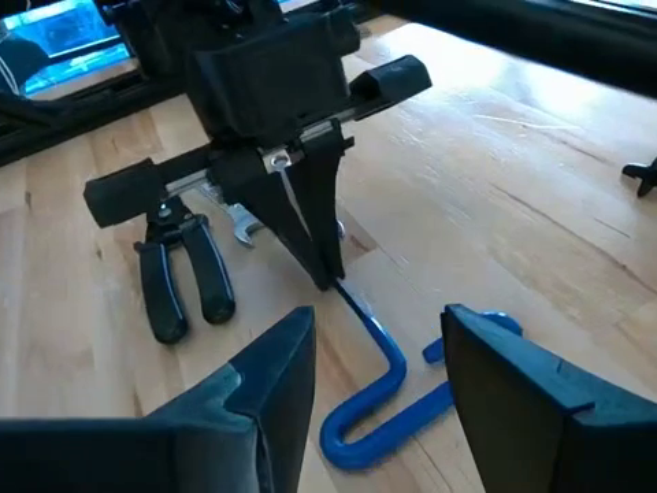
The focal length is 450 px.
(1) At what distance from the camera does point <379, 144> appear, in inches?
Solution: Approximately 13.6 inches.
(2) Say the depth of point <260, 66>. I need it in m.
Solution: Approximately 0.173 metres.
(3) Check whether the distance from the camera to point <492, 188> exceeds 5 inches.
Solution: Yes.
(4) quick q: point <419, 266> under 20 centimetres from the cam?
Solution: No.
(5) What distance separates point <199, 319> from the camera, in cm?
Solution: Approximately 25.6 centimetres.
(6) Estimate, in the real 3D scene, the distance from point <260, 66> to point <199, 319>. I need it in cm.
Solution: Approximately 14.7 centimetres.
